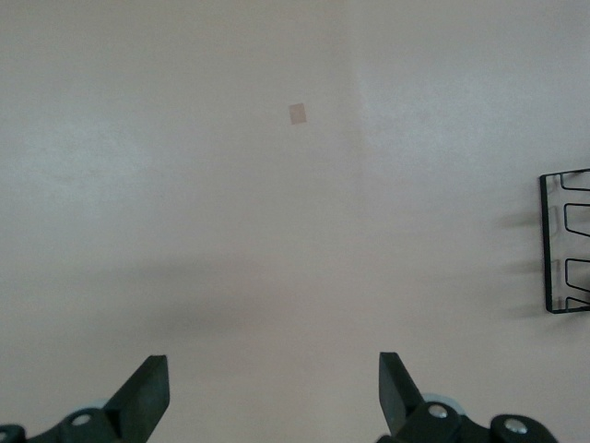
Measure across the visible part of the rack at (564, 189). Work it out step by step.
Actual span: about 22.7 cm
Opposite edges: (564, 172), (564, 312)
Apparent span = 312 - 172 = 140 px
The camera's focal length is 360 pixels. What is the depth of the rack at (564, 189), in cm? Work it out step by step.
Distance = focal length * actual span / apparent span = 360 * 22.7 / 140 = 58.4 cm
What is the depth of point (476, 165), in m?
0.56
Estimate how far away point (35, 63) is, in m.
0.55
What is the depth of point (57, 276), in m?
0.59
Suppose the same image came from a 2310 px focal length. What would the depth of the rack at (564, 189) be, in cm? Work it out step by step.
Distance = focal length * actual span / apparent span = 2310 * 22.7 / 140 = 374.6 cm
